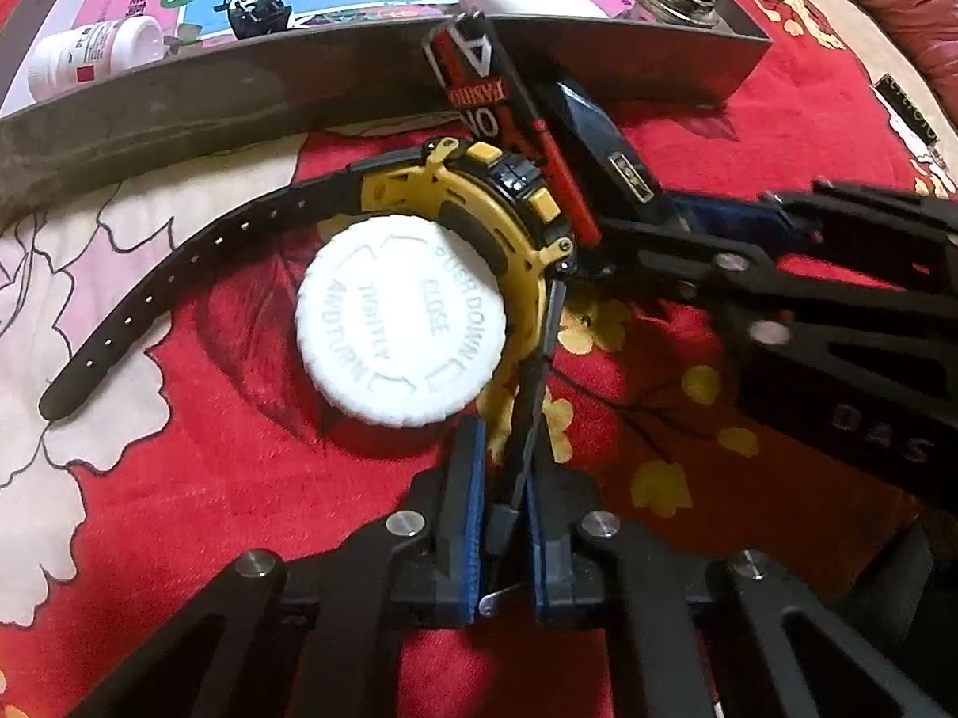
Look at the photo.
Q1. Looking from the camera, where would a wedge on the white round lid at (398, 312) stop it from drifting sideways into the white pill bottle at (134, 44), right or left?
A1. left

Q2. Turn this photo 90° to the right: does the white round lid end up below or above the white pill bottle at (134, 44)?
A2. below

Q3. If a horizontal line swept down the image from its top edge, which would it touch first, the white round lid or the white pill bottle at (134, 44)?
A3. the white pill bottle

